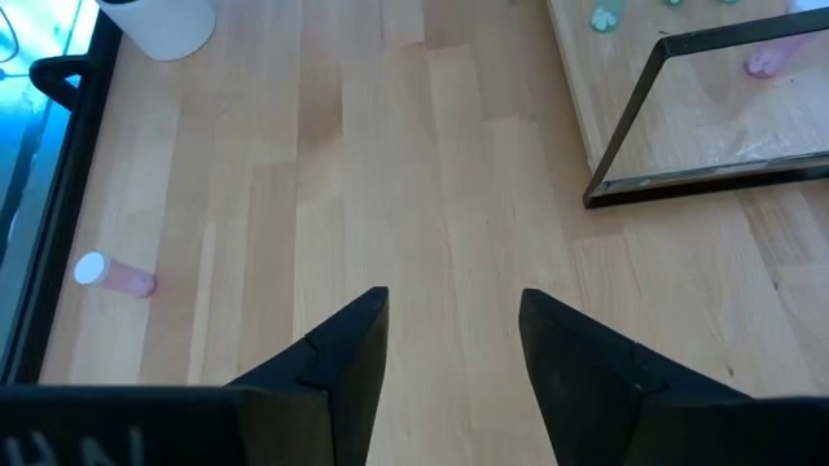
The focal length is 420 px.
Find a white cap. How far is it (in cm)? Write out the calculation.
Location: (90, 268)
Opposite edges: (74, 267), (108, 267)
Apparent span = 108 - 74 = 34 px
Real span ≈ 2.9 cm
Distance = focal length · real span / apparent span = 420 · 2.9 / 34 = 35.8 cm
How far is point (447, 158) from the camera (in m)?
0.393
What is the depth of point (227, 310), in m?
0.372
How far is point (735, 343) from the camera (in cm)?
30.0
